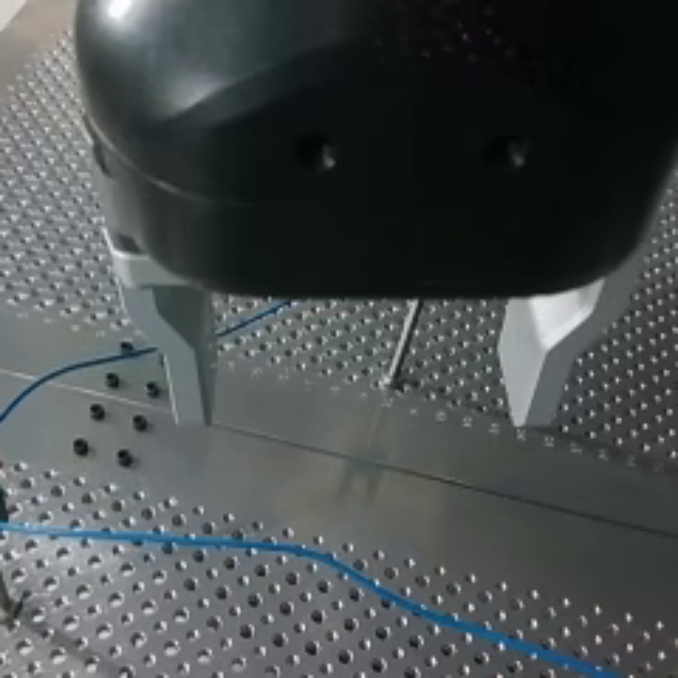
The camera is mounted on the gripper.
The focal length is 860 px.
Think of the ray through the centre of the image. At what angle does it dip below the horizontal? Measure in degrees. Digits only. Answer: 48
